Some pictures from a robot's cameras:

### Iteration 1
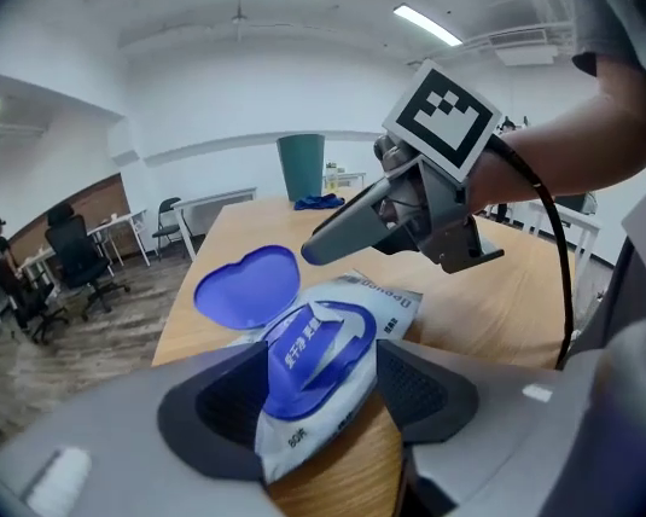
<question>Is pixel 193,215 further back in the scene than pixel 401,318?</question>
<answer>yes</answer>
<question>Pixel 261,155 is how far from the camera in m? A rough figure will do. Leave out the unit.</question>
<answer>2.5</answer>
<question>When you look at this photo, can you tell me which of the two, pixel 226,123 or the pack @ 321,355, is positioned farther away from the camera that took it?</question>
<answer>pixel 226,123</answer>

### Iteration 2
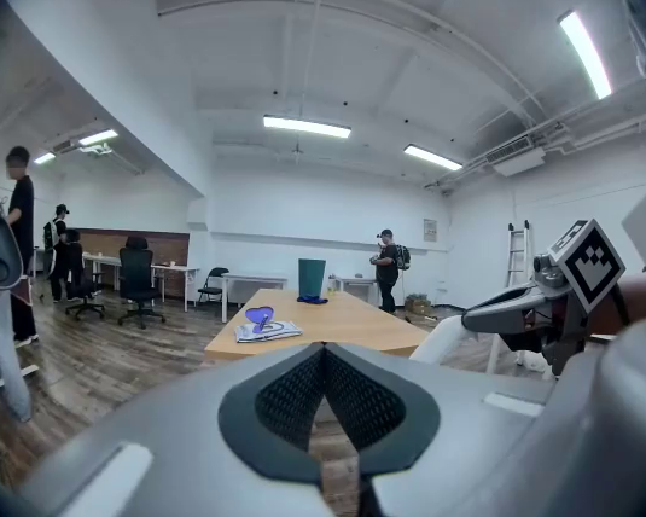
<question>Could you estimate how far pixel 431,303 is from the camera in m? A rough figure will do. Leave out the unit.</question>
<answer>4.2</answer>
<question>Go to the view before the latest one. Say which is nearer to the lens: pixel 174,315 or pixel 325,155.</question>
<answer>pixel 174,315</answer>
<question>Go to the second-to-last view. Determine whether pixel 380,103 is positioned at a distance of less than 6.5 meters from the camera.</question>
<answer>yes</answer>
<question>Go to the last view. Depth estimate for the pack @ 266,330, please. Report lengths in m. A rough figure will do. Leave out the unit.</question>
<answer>0.6</answer>
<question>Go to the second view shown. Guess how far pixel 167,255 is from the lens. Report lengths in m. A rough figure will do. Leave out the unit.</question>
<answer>3.1</answer>
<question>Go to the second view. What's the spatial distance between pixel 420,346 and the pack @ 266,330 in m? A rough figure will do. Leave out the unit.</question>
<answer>0.5</answer>
